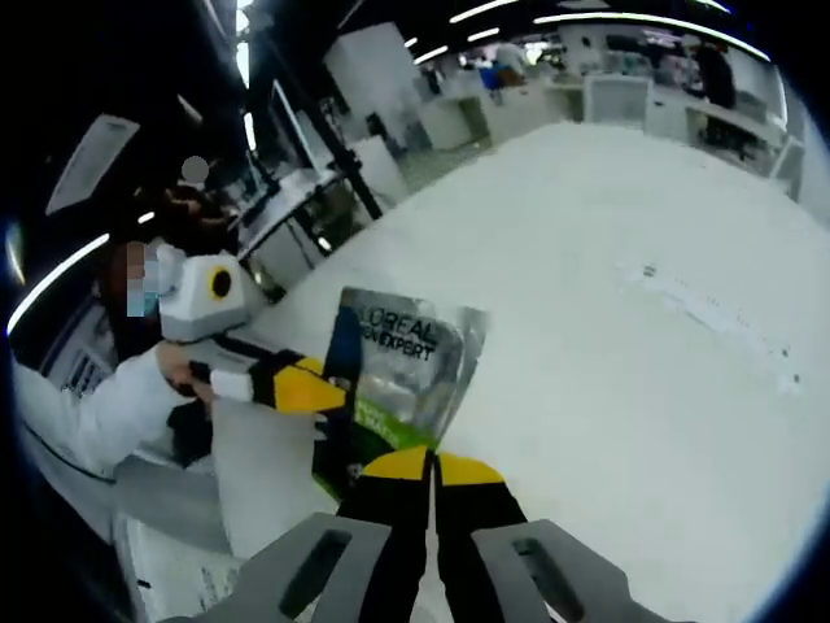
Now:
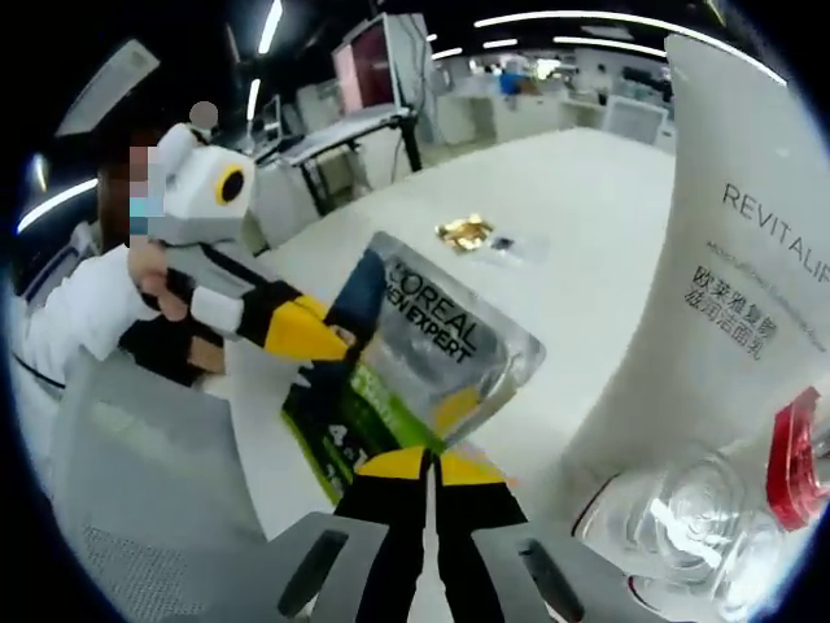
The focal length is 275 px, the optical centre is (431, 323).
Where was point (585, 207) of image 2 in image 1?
[494, 274]
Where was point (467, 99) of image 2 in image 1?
[455, 101]
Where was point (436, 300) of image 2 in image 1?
moved
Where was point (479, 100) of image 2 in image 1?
[466, 101]
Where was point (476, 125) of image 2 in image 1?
[469, 125]
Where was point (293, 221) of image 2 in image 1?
[297, 259]
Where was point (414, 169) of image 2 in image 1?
[373, 216]
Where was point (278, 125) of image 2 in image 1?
[256, 179]
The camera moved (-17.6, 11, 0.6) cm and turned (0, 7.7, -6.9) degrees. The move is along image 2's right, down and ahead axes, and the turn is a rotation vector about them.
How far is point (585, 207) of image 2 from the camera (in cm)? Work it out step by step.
In image 1: (494, 274)
Lens distortion: too large to triangulate
Depth ≈ 31.3 cm
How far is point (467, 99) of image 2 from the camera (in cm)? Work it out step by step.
In image 1: (455, 101)
Lens distortion: too large to triangulate
Depth ≈ 248.2 cm
